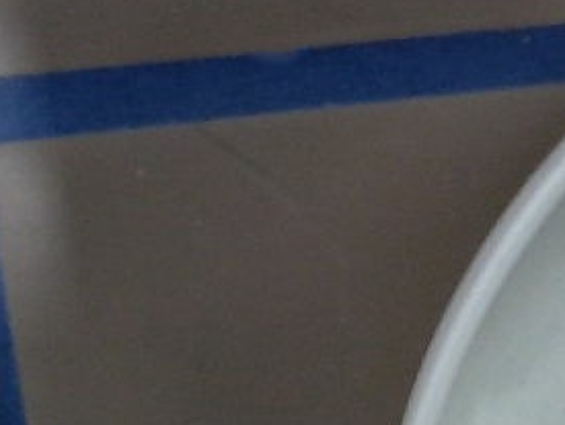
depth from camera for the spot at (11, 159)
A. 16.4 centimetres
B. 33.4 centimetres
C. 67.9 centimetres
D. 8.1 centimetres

A

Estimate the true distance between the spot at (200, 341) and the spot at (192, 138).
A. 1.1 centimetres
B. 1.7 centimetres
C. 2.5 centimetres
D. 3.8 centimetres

D

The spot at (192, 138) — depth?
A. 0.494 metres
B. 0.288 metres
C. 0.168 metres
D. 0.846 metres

C

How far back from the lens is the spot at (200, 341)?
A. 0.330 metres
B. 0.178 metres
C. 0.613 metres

B

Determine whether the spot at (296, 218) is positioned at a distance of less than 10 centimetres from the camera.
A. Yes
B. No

B

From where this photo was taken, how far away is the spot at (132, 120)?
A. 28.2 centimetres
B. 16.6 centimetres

B

